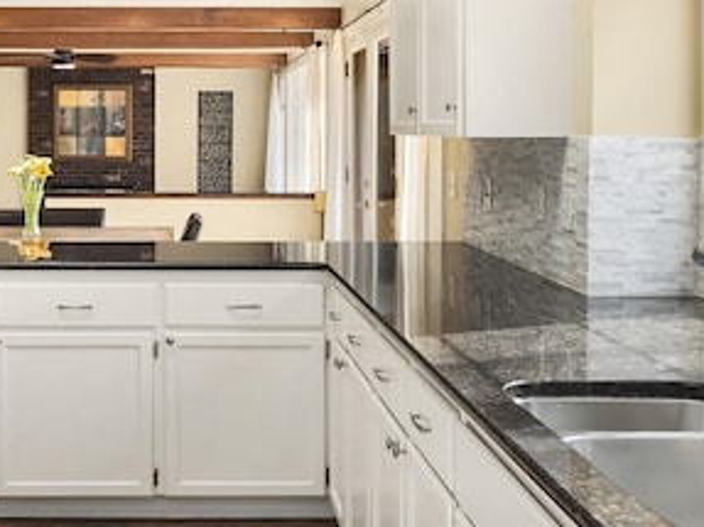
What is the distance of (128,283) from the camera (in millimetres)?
3876

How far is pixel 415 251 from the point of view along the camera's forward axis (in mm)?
4393

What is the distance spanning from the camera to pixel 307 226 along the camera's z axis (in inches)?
408

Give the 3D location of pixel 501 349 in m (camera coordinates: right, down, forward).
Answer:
(0.28, 0.16, 2.35)

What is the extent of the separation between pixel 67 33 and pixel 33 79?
19.4 feet

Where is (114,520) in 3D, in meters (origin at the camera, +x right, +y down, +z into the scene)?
(-0.81, 0.88, 4.06)

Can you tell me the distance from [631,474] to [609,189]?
1.43 m

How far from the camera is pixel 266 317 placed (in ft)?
13.0

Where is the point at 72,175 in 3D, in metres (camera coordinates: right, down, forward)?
(-3.52, -1.11, 14.77)

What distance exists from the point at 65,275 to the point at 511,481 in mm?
2444

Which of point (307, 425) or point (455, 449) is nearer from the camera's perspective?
point (455, 449)

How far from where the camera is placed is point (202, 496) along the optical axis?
13.3ft

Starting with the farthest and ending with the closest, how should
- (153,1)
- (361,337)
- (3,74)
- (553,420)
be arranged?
1. (3,74)
2. (153,1)
3. (361,337)
4. (553,420)

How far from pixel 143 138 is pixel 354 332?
39.4ft

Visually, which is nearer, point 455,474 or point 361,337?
point 455,474

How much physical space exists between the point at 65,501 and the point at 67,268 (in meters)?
0.83

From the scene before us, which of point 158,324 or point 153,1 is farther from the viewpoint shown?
point 153,1

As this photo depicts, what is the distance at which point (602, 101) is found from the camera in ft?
10.6

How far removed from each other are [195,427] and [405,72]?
55.0 inches

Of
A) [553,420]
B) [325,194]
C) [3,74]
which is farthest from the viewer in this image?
[3,74]

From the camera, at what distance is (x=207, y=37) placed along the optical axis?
9526mm

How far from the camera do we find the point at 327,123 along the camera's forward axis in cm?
905

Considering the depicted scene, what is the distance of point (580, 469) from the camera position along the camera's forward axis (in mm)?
1517
